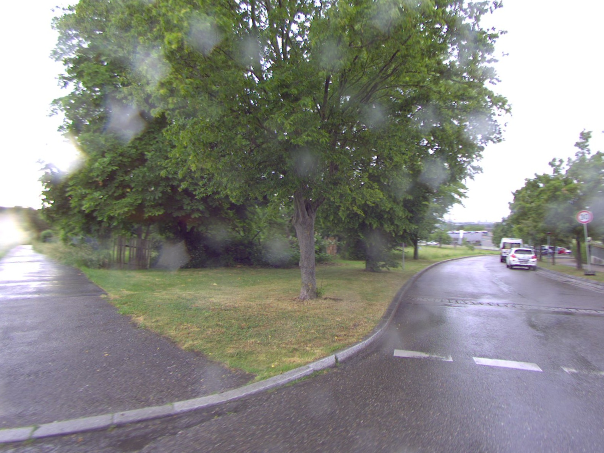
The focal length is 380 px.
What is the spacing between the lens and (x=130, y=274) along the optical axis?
1027cm

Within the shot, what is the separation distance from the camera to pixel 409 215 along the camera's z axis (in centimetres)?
1409

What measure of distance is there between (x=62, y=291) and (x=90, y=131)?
7377mm

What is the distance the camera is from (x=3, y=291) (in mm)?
6851

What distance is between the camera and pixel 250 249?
17787 mm

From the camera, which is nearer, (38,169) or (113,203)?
(113,203)

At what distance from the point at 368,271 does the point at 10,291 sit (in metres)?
10.5

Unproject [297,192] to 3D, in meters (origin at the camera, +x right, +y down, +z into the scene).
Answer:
(-0.08, -0.68, 7.90)

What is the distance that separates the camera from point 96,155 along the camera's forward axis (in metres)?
11.9

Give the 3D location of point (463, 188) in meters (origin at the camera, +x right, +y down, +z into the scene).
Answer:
(11.98, -2.71, 27.40)

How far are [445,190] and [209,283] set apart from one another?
22122mm

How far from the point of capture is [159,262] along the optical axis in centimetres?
1433

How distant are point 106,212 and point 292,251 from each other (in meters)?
8.19

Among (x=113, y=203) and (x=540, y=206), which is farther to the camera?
(x=540, y=206)

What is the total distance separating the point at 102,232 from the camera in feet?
48.5

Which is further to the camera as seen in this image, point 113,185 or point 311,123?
point 113,185

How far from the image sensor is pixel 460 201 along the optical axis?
90.8ft

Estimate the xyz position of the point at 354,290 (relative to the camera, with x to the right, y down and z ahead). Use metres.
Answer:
(1.26, 1.48, 8.93)

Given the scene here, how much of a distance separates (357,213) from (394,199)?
1.50 metres

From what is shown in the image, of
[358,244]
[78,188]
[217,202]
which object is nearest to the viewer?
[78,188]

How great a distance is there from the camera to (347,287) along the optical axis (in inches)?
375

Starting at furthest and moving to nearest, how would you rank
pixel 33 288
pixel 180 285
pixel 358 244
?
pixel 358 244
pixel 180 285
pixel 33 288

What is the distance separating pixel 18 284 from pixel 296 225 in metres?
5.58
